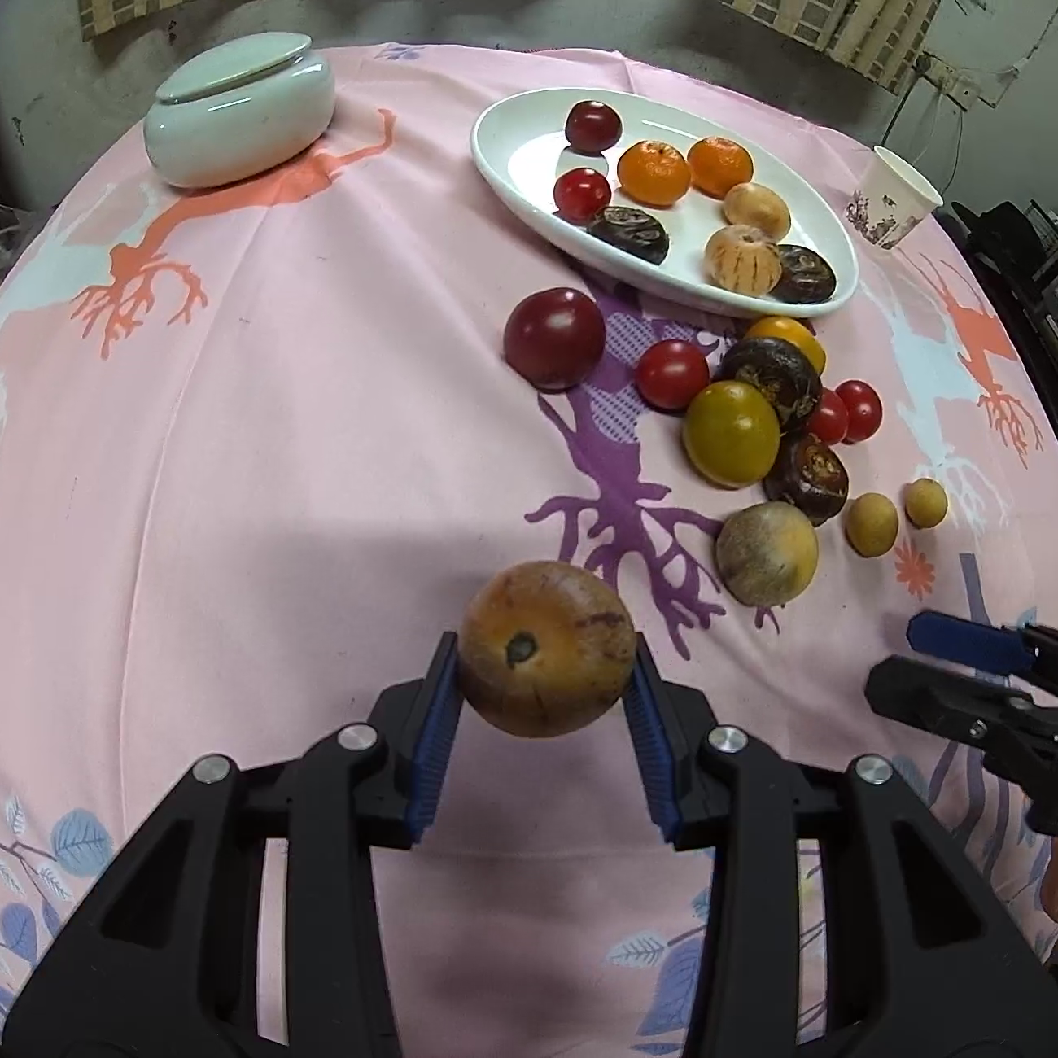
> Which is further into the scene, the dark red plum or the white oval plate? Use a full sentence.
Between the white oval plate and the dark red plum, the one that lies farther from the camera is the white oval plate.
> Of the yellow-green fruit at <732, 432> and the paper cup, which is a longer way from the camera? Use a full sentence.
Given the yellow-green fruit at <732, 432> and the paper cup, the farther one from the lens is the paper cup.
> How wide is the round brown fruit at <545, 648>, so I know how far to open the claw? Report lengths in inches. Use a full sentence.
The breadth of the round brown fruit at <545, 648> is about 1.5 in.
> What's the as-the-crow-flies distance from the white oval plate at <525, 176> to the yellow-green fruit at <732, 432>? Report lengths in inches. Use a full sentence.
In the real scene, the white oval plate and the yellow-green fruit at <732, 432> are separated by 8.1 in, point to point.
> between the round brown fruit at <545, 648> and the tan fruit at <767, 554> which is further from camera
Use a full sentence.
Ranking the round brown fruit at <545, 648> and the tan fruit at <767, 554> by depth, the farther comes out as the tan fruit.
